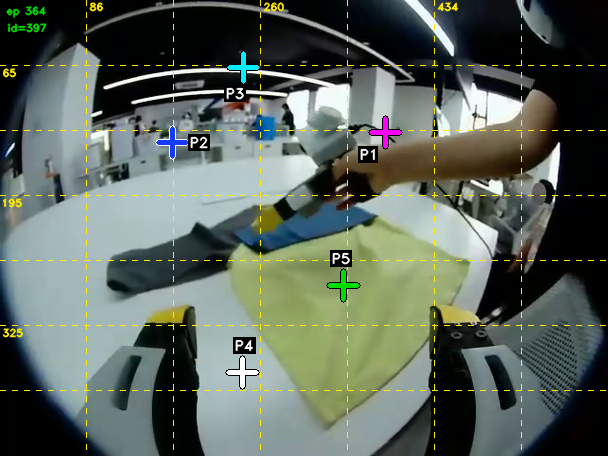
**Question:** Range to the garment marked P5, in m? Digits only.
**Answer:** 0.26

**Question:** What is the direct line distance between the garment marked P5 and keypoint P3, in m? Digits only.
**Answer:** 5.86

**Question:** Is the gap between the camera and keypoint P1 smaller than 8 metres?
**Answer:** Yep.

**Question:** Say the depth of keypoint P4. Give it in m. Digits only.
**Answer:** 0.14

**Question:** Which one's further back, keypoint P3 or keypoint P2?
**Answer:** keypoint P3

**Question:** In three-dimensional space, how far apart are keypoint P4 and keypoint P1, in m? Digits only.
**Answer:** 4.95

